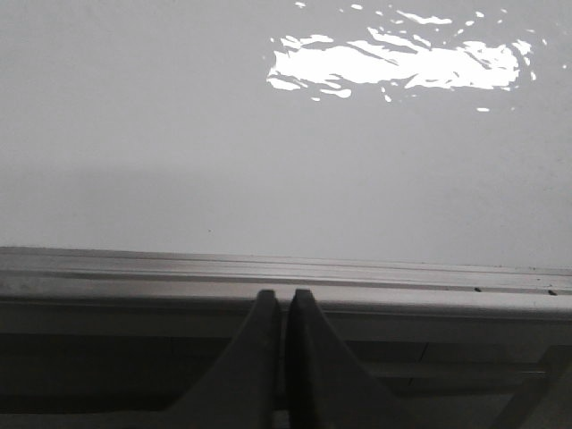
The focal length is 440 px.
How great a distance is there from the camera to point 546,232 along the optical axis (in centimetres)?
19.5

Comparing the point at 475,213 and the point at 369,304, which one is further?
the point at 475,213

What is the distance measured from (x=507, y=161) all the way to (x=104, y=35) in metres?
0.184

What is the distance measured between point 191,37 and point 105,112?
4.8 cm

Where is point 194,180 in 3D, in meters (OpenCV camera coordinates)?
(-0.038, -0.007, 0.184)

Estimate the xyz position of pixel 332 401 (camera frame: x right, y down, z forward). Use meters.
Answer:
(0.007, 0.031, 0.068)

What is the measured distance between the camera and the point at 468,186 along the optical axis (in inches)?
7.71

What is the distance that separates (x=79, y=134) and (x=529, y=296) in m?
0.199

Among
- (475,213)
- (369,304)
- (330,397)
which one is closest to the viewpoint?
(330,397)

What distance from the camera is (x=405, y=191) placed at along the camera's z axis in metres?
0.193

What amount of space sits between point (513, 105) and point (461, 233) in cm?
6.6

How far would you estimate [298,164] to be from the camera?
0.189m

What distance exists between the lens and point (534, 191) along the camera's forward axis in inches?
7.79

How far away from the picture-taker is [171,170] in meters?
0.184

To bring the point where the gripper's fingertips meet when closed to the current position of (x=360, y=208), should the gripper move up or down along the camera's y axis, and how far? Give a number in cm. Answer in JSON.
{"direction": "up", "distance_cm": 2.8}

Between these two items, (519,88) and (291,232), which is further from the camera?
(519,88)

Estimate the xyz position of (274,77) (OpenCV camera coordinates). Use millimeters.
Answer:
(-5, -52, 194)

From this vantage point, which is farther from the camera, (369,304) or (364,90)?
(364,90)

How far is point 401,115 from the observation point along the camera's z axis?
7.78 inches

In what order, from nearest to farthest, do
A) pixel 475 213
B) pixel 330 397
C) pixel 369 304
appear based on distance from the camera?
pixel 330 397 < pixel 369 304 < pixel 475 213

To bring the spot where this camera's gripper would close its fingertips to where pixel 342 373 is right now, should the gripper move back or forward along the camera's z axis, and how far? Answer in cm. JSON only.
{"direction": "back", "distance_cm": 4.0}

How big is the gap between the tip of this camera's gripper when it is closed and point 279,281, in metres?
0.060

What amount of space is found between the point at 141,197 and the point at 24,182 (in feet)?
0.149

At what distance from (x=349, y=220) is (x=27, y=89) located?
5.64 inches

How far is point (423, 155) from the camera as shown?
7.72 inches

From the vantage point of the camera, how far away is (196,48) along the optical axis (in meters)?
0.192

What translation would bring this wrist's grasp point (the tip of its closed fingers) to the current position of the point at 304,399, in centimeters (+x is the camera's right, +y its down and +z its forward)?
(0.4, 0.3, -3.7)
